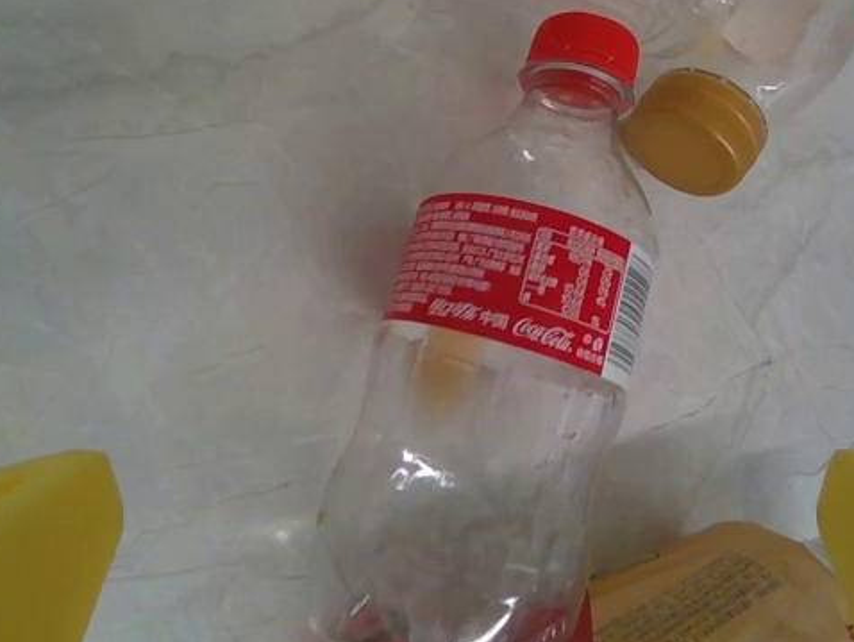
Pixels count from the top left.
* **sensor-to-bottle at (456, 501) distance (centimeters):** 14.6
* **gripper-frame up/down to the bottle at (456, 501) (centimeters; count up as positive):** -4.4
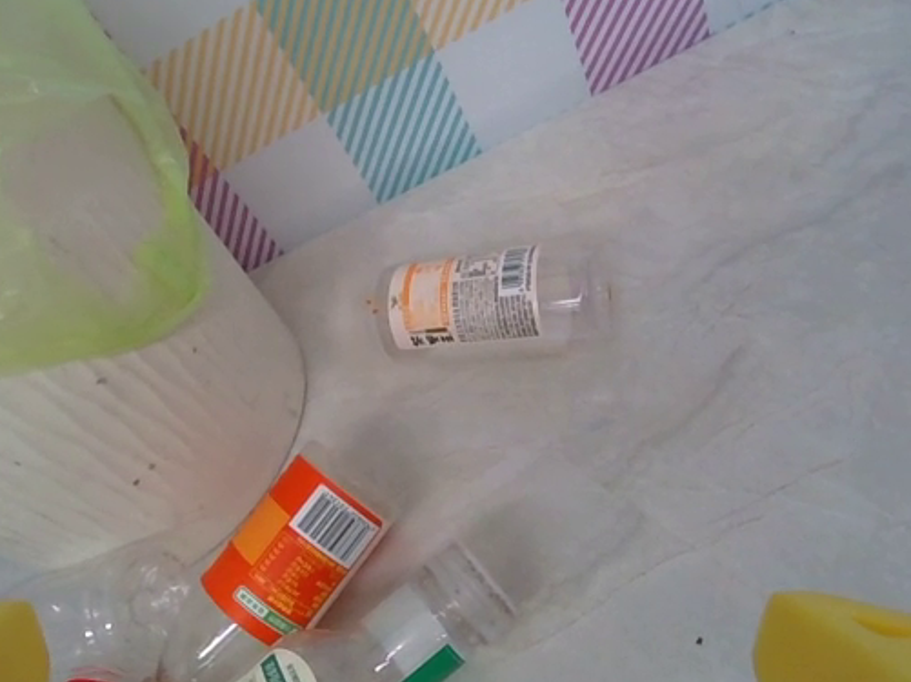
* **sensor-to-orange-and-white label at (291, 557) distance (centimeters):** 32.1
